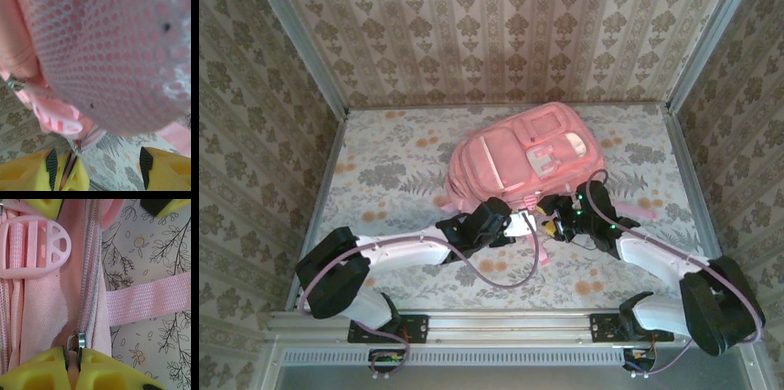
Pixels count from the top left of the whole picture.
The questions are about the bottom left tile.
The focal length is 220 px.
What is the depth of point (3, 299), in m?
0.119
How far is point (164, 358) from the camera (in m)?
0.162
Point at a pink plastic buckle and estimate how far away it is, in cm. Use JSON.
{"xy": [34, 249], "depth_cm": 11.1}
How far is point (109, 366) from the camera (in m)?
0.074
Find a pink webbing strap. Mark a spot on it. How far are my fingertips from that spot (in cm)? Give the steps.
Where the fingertips would meet: pixel (73, 360), depth ≈ 9.4 cm
Pink webbing strap: pixel (168, 294), depth ≈ 15.8 cm
Forward = object depth - fingertip depth = 15.8 - 9.4 = 6.4 cm
Right of the fingertips ≈ 7.0 cm
Down from the fingertips ≈ -2.4 cm
Distance = sqrt(forward^2 + right^2 + down^2) = sqrt(6.4^2 + 7.0^2 + (-2.4)^2) = 9.8 cm
